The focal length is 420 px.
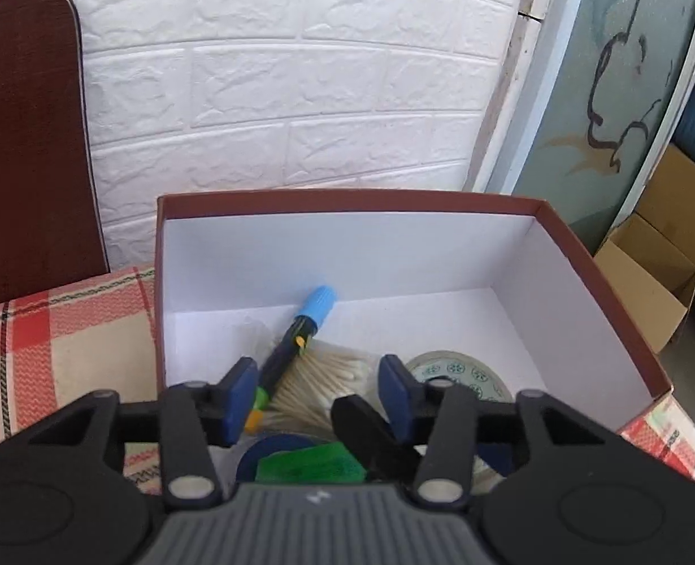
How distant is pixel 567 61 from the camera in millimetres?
511

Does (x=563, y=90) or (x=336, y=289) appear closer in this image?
(x=336, y=289)

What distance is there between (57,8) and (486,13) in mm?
440

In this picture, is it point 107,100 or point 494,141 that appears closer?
point 107,100

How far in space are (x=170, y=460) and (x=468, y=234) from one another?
0.285 metres

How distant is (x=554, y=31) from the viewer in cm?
43.3

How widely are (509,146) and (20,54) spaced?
22.93 inches

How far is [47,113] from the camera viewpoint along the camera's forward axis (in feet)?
0.697

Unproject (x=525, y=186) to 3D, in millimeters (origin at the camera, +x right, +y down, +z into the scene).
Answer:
(313, -164, 678)

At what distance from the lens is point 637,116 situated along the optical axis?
837 millimetres

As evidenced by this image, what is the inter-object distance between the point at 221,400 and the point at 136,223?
0.962 feet

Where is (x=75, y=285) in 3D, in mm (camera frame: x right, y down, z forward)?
(-222, 4, 294)

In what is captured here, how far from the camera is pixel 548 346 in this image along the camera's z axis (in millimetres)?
311

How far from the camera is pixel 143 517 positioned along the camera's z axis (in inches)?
1.95

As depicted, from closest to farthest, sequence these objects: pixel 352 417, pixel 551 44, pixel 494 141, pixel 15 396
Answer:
pixel 352 417 < pixel 15 396 < pixel 551 44 < pixel 494 141

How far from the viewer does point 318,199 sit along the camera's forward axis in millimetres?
250

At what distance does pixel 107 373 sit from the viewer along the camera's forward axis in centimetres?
24.4

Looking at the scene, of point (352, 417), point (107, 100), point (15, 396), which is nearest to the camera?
point (352, 417)

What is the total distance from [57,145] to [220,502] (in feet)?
0.920

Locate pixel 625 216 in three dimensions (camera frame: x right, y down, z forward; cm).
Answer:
(94.8, -21.3, 119.2)

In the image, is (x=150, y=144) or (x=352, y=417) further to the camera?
(x=150, y=144)

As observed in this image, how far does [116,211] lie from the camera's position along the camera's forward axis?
31.8cm

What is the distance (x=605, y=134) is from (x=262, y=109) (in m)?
0.795
